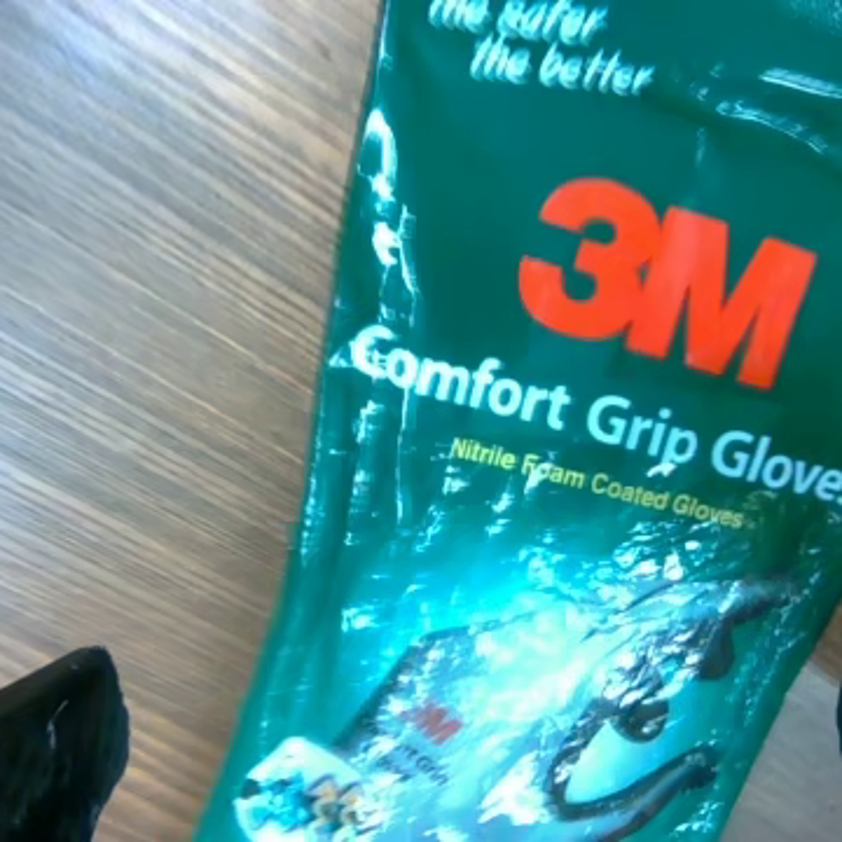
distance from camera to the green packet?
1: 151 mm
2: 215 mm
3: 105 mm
1

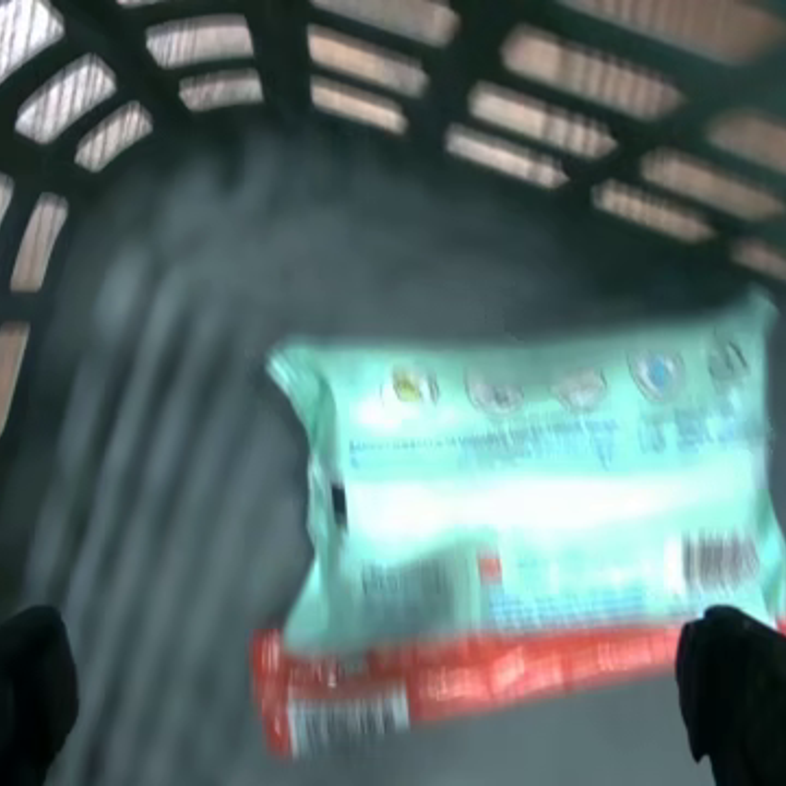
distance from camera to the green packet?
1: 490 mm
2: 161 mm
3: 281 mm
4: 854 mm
2

